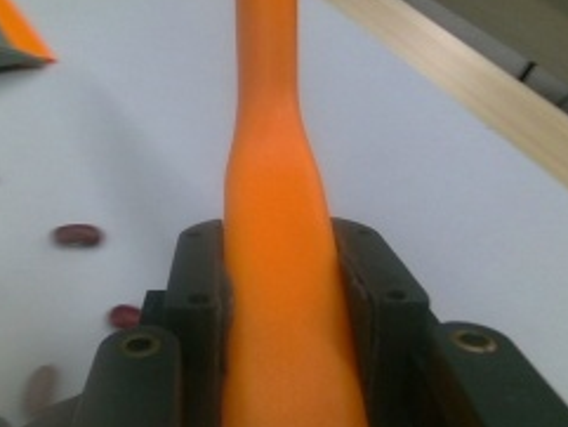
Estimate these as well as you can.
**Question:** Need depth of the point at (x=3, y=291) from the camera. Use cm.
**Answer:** 14.7 cm

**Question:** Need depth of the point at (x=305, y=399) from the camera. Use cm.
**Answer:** 7.3 cm

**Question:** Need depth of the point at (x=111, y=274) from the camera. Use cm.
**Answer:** 16.0 cm

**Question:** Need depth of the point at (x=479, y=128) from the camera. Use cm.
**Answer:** 26.5 cm

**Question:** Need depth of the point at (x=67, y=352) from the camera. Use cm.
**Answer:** 14.0 cm

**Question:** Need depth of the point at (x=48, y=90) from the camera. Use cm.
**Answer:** 21.0 cm

